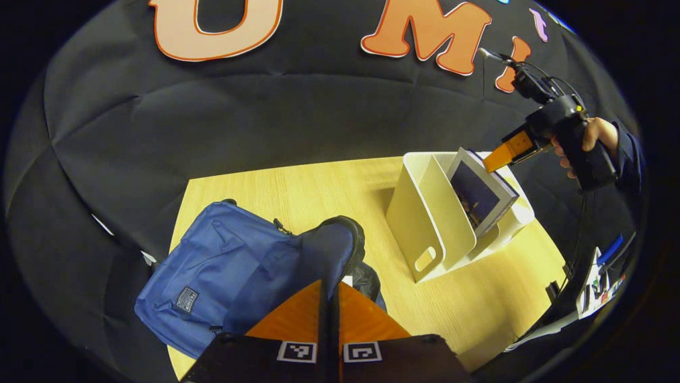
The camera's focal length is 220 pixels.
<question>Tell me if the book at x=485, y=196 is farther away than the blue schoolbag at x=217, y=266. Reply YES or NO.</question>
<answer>YES</answer>
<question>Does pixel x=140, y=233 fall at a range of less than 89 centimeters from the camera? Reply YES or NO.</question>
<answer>YES</answer>
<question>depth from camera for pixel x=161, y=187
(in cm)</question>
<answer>49.1 centimeters</answer>
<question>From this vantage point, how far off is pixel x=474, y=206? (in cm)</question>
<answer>39.9 centimeters</answer>
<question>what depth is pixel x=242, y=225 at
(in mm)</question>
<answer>357 millimeters</answer>
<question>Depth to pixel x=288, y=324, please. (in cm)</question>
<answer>8.2 centimeters</answer>
